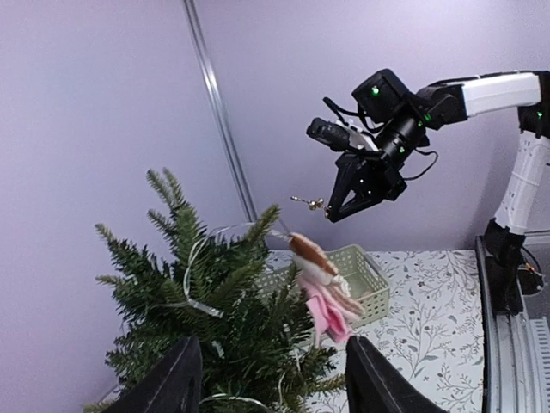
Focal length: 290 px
1. Could you tell me how far apart the spot at (x=51, y=376) and the spot at (x=348, y=184) really are in millimetres? Just the number.
692
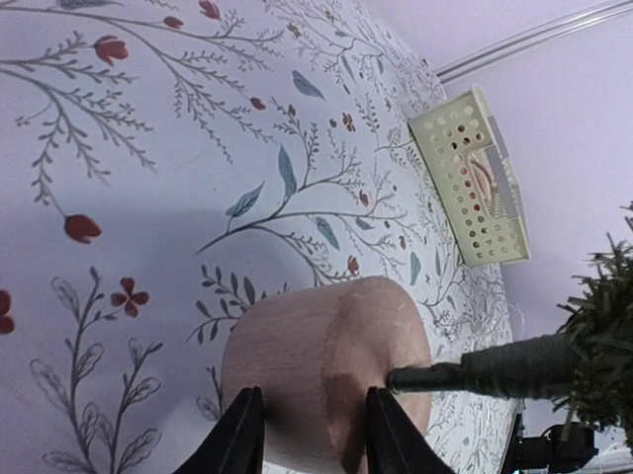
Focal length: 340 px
2. Could you tell me how far apart the spot at (x=35, y=251) and the spot at (x=170, y=70) really are in millimetres? Just the number.
94
